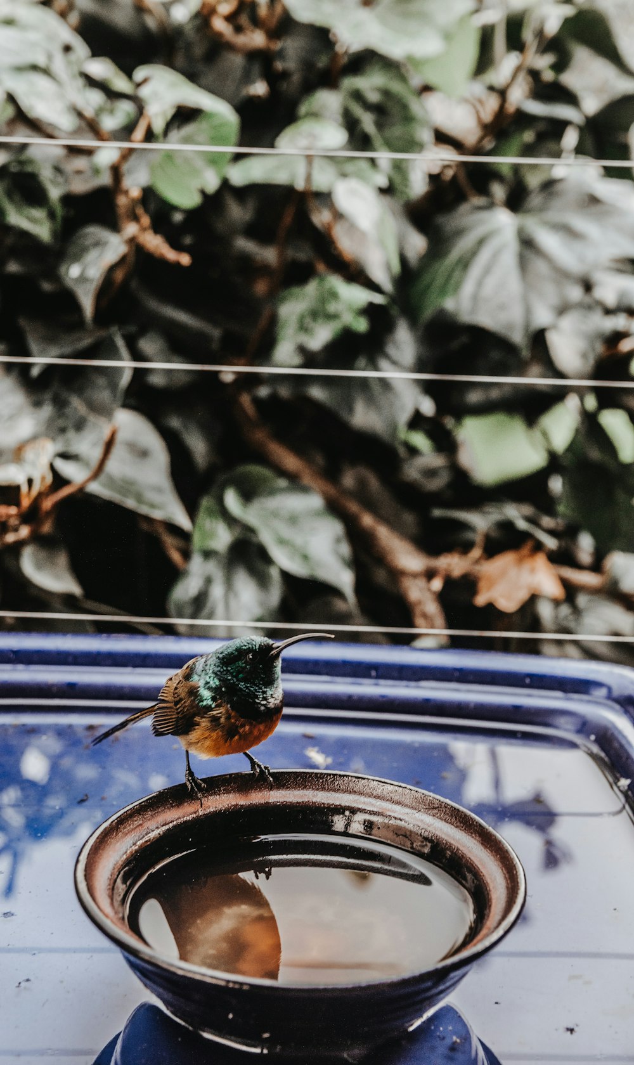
[request] Okay, and how long is the bowl rim? Use centimetres. No need to be exact. Digits only.
[reply] 16
[request] nearer the camera? the bird or the bowl rim
[reply] bowl rim
